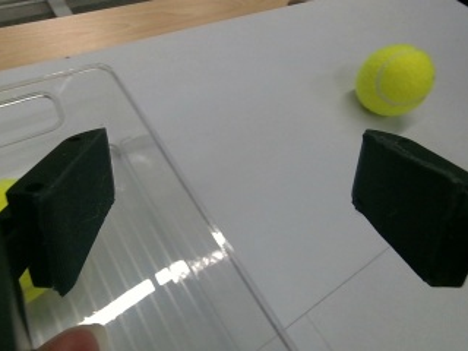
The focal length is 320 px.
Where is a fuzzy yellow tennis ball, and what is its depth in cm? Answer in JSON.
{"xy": [395, 78], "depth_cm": 28.1}
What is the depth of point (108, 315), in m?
0.183
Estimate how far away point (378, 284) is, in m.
0.221
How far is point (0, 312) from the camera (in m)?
0.049
